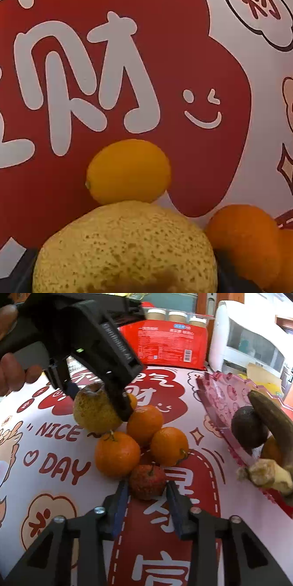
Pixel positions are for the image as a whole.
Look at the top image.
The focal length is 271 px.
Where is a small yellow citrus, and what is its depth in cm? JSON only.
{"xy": [129, 172], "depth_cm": 10.9}
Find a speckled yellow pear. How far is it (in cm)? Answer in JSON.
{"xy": [125, 282], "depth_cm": 7.4}
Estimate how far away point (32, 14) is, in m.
0.125
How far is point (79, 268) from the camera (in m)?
0.076
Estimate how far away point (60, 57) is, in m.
0.128
